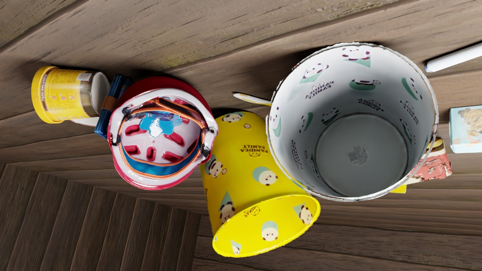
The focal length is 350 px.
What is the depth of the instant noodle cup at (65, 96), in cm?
71.4
